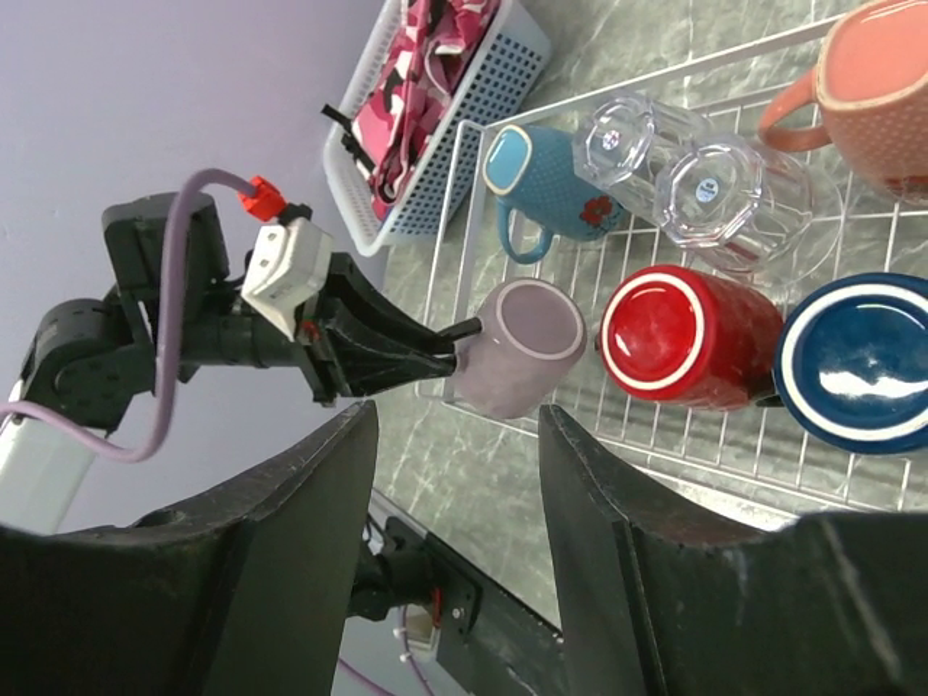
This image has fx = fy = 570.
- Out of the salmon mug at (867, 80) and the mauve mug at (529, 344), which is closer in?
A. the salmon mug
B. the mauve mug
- A
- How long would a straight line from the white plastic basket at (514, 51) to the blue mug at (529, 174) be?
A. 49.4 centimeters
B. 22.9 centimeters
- B
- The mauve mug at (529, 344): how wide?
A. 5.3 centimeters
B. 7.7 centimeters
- B
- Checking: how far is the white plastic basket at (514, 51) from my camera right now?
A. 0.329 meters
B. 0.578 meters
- B
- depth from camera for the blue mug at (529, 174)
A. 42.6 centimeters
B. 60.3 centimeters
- A
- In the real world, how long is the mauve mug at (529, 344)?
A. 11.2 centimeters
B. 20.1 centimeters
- A
